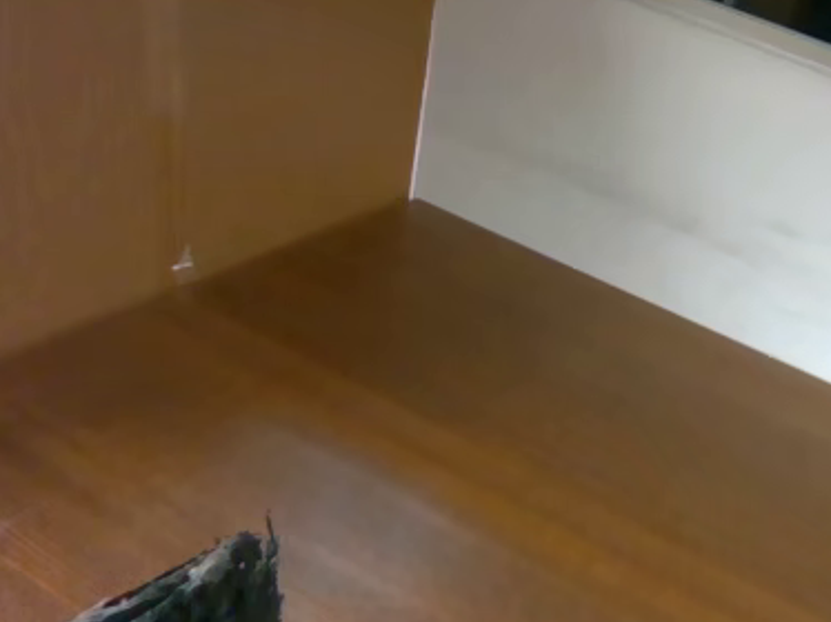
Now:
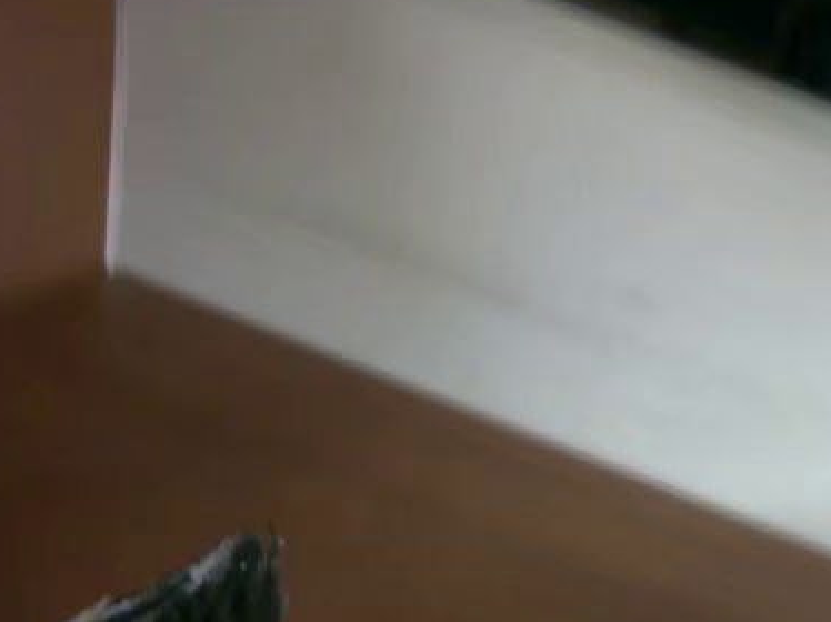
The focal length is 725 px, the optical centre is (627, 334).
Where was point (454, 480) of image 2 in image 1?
[648, 349]
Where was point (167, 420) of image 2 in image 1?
[471, 297]
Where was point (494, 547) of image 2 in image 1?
[677, 391]
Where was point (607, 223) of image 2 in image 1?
[762, 172]
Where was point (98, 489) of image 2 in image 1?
[448, 332]
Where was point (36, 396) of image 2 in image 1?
[399, 277]
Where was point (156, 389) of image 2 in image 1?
[459, 278]
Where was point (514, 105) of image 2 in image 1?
[699, 85]
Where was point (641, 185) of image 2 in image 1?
[788, 145]
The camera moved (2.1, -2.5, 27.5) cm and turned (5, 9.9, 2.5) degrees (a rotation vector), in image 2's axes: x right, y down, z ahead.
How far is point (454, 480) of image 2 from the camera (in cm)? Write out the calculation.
Match in image 1: (648, 349)
Lens distortion: small
Corrected for the turn = (648, 349) rotated by (-5, -9.9, -2.5) degrees = (524, 415)
Shift in x = 524 - 454 = 70 px
Pixels from centre = 524 - 627 = -103 px
Depth = (focal length * move right - pixels from centre * move ahead) / shift = (725 * 2.1 - (-103) * 27.5) / 70 = (1522.5 - (-2832.5)) / 70 = 4355 / 70 = 62.2 cm
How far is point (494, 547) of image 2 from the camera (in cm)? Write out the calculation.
Match in image 1: (677, 391)
Lens distortion: small
Corrected for the turn = (677, 391) rotated by (-5, -9.9, -2.5) degrees = (555, 456)
Shift in y = 456 - 547 = -91 px
Pixels from centre = 456 - 334 = 122 px
Depth = (focal length * move down - pixels from centre * move ahead) / shift = (725 * (-2.5) - 122 * 27.5) / (-91) = (-1812.5 - 3355) / (-91) = -5167.5 / (-91) = 56.8 cm
